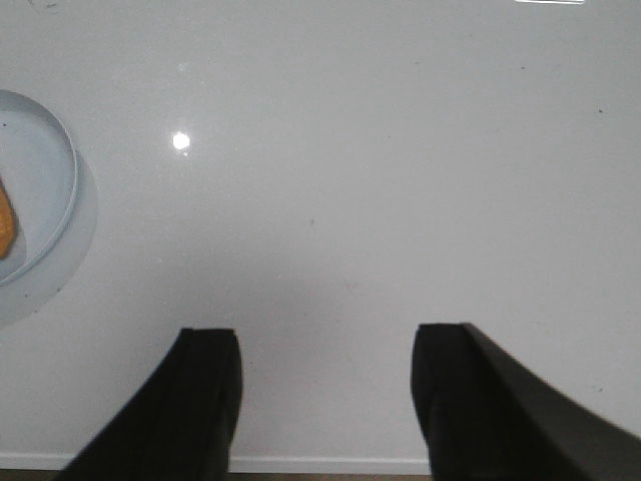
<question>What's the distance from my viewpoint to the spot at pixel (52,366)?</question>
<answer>approximately 36.1cm</answer>
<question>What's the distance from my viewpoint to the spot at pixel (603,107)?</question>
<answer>approximately 45.1cm</answer>
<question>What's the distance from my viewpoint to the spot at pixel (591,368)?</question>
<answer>approximately 37.0cm</answer>
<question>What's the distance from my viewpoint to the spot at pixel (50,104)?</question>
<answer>approximately 43.7cm</answer>
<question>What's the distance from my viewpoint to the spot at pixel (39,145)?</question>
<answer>approximately 42.2cm</answer>
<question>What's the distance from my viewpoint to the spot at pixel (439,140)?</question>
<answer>approximately 43.5cm</answer>
